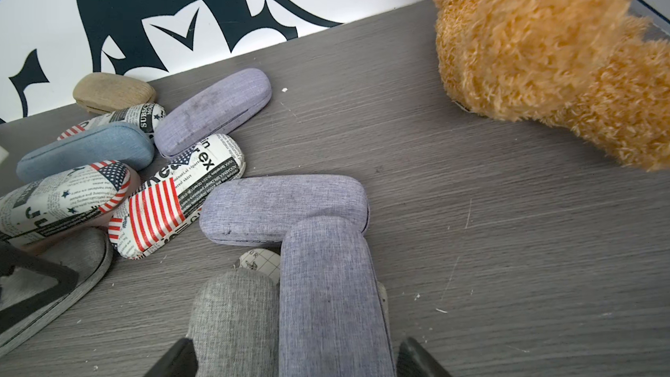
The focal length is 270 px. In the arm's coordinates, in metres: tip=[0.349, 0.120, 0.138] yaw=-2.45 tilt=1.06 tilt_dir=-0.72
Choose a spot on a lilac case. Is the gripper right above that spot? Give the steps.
Lilac case: pixel (329, 308)
Going straight down, the gripper lands at: (331, 361)
Offset right in the picture ≈ 0.001 m
Offset up in the picture ≈ 0.024 m
Picture right, in the arm's axes = (cos(yaw), sin(yaw)) = (cos(-2.45), sin(-2.45)) = (-0.770, -0.638)
Picture up, in the arm's axes = (-sin(yaw), cos(yaw)) = (0.638, -0.770)
Move = offset right * picture right + offset up * picture up = 0.001 * (-0.770, -0.638) + 0.024 * (0.638, -0.770) = (0.015, -0.019) m
New position = tip + move = (0.349, 0.120) + (0.015, -0.019) = (0.364, 0.101) m
Distance to move = sqrt(0.015^2 + (-0.019)^2) = 0.024 m
Lined up (within 0.02 m)? 0.024 >= 0.02, so no
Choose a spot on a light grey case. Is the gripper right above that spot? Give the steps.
Light grey case: pixel (234, 349)
Going straight down, the gripper lands at: (331, 361)
Offset right in the picture ≈ -0.055 m
Offset up in the picture ≈ 0.005 m
Picture right, in the arm's axes = (cos(yaw), sin(yaw)) = (cos(-2.45), sin(-2.45)) = (-0.770, -0.638)
Picture up, in the arm's axes = (-sin(yaw), cos(yaw)) = (0.638, -0.770)
Move = offset right * picture right + offset up * picture up = -0.055 * (-0.770, -0.638) + 0.005 * (0.638, -0.770) = (0.046, 0.031) m
New position = tip + move = (0.349, 0.120) + (0.046, 0.031) = (0.395, 0.151) m
Distance to move = sqrt(0.046^2 + 0.031^2) = 0.055 m
Lined up (within 0.02 m)? 0.055 >= 0.02, so no
